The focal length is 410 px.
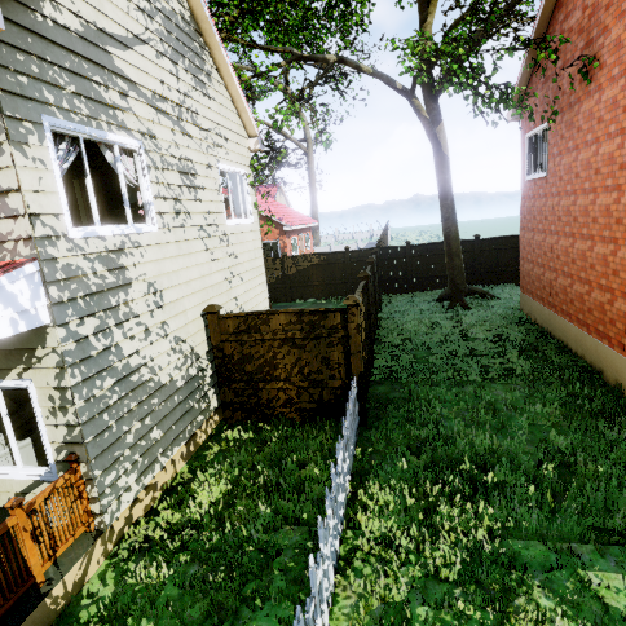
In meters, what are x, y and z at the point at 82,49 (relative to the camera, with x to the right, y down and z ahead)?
(-3.02, -3.43, 5.37)

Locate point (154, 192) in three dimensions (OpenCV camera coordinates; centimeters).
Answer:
(-265, -201, 685)

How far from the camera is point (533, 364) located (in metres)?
10.1

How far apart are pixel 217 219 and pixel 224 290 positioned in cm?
160

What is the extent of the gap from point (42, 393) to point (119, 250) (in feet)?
7.13

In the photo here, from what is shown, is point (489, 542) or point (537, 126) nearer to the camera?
point (489, 542)

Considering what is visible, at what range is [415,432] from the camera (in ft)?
24.8

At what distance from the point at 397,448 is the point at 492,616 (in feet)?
10.9

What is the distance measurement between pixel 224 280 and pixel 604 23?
9207 mm

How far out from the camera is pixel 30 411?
8.17 meters

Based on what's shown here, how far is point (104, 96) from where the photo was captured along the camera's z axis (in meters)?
5.75

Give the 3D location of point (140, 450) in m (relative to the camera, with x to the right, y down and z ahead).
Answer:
(-2.57, 2.05, 6.05)

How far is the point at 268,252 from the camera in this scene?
29858mm

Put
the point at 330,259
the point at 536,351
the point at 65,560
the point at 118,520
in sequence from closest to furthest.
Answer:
the point at 65,560
the point at 118,520
the point at 536,351
the point at 330,259

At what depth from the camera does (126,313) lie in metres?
5.93

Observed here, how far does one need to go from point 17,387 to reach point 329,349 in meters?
4.92

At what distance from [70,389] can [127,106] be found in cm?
429

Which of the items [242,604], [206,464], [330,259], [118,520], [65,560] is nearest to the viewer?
[242,604]

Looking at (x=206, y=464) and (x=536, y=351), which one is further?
(x=536, y=351)

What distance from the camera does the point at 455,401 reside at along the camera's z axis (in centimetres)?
865

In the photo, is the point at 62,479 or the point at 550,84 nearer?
the point at 62,479

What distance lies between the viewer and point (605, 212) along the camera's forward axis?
339 inches

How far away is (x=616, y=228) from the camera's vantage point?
8247mm
